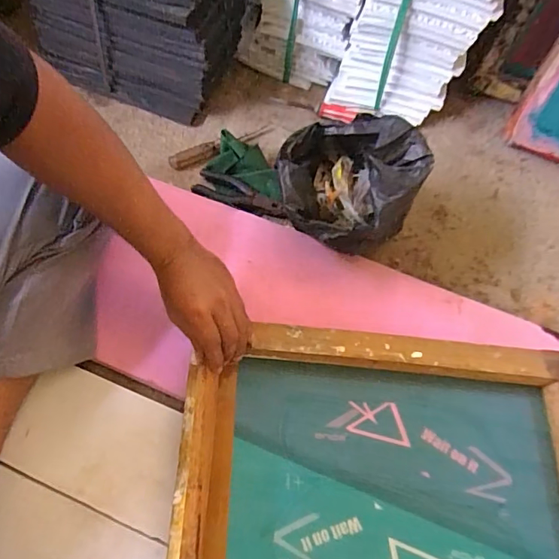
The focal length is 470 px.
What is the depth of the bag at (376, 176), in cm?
61.6
